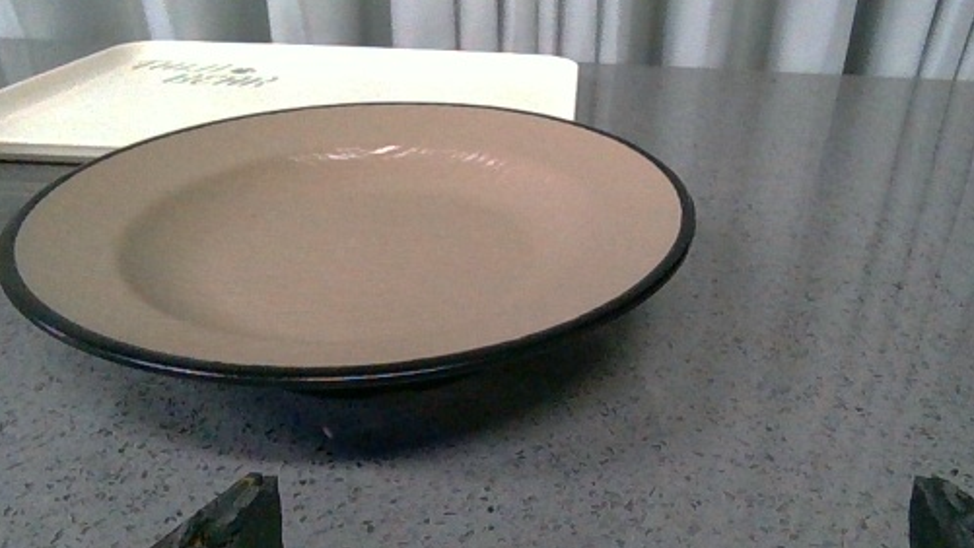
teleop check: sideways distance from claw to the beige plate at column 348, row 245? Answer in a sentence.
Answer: Compared with the fingertips, the beige plate at column 348, row 245 sits off to the side by 7.3 cm left.
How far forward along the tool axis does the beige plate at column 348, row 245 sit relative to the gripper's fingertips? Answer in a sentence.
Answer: The forward distance from the fingertips along the approach axis to the beige plate at column 348, row 245 is 19.8 cm.
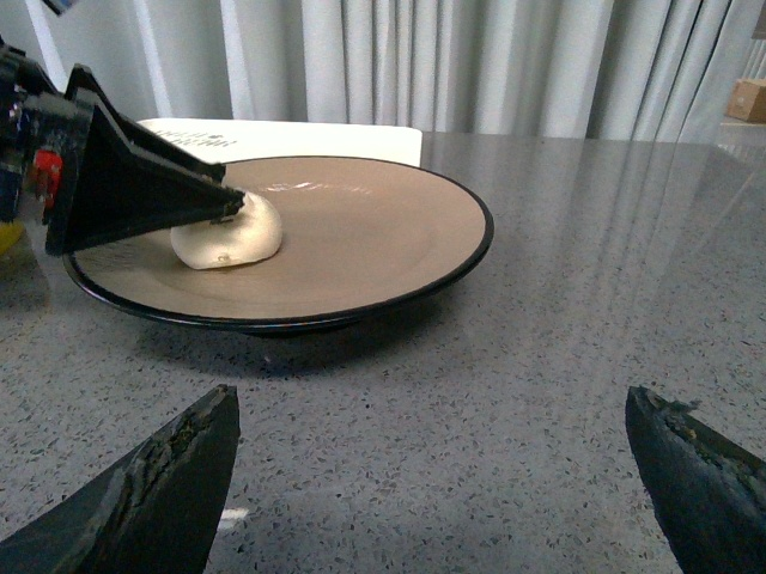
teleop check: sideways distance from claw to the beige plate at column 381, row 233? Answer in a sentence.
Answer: Compared with the fingertips, the beige plate at column 381, row 233 sits off to the side by 1.0 cm left.
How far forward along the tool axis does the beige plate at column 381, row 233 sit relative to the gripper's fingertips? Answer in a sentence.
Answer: The forward distance from the fingertips along the approach axis to the beige plate at column 381, row 233 is 20.7 cm.
